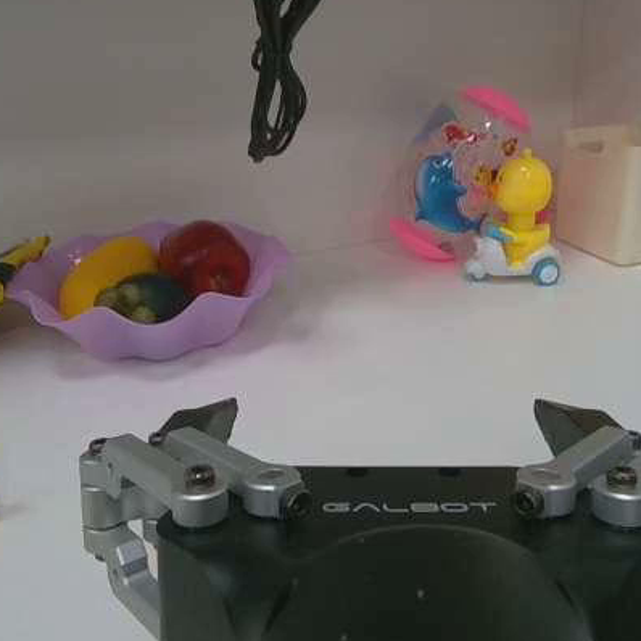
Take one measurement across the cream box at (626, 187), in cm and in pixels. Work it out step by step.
True size ≈ 12.0 cm
Opposite edges: (613, 262), (635, 145)
Size in pixels = √((635 - 613)² + (262 - 145)²) = 119 px
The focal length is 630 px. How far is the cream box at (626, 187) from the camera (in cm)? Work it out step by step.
Depth = focal length · true size / size in pixels = 630 · 12.0 / 119 = 63.5 cm
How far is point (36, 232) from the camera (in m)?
0.573
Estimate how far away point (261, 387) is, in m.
0.439
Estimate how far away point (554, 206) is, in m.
0.715
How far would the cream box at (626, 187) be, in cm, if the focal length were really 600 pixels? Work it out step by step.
Depth = focal length · true size / size in pixels = 600 · 12.0 / 119 = 60.5 cm
